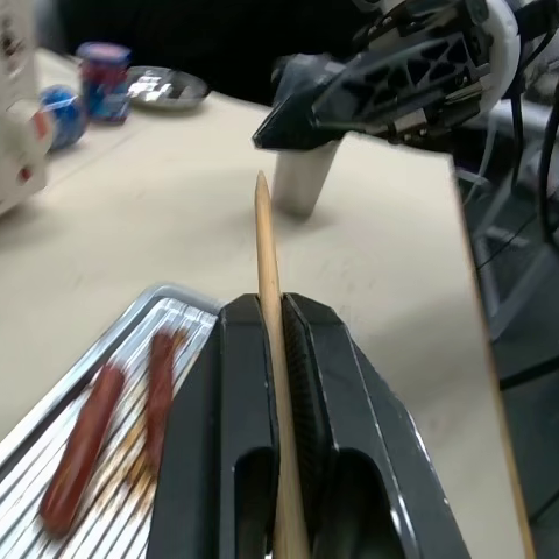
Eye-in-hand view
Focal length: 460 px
- To sit in the horizontal centre of the image, should the sausage seen at column 64, row 494 move right or left?
= right
- Look at the wooden skewer seen at column 291, row 540. Is the sausage seen at column 64, row 494 closer to the camera than that, or farther?
= farther
- The sausage seen at column 64, row 494 narrower than 3 centimeters?
= yes
